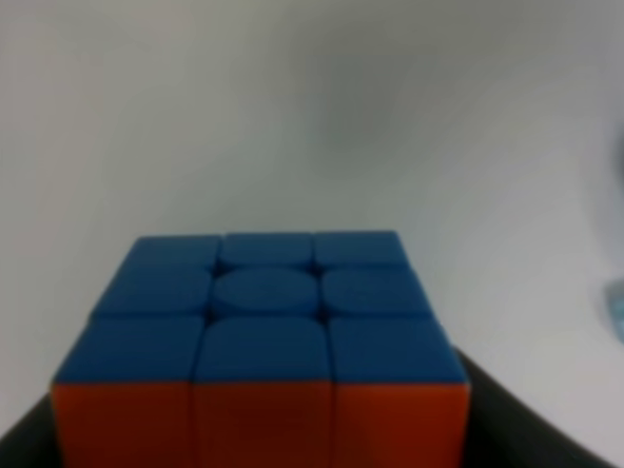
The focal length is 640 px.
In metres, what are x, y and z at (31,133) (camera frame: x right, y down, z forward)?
(-0.134, -0.048, 0.313)

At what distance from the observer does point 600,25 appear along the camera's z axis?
0.969 ft

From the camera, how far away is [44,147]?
31.3cm

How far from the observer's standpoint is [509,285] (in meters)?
0.293

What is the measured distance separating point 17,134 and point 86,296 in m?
0.085

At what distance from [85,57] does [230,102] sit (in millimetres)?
73

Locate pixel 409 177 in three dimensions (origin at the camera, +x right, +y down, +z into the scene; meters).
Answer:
(0.045, -0.026, 0.299)

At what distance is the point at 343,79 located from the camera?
0.303 metres

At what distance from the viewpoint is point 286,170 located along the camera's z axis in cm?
30.4

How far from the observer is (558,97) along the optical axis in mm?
295

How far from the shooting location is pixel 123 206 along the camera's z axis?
30.9 cm

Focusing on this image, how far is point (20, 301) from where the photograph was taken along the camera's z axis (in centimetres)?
31.0

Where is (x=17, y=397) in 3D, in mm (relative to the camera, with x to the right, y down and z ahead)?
(-140, 78, 308)

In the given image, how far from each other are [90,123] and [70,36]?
0.140ft

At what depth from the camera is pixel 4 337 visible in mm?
310

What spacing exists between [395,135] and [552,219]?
80 mm

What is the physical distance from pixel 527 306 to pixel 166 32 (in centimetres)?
21.0

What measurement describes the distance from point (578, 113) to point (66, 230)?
0.795 ft
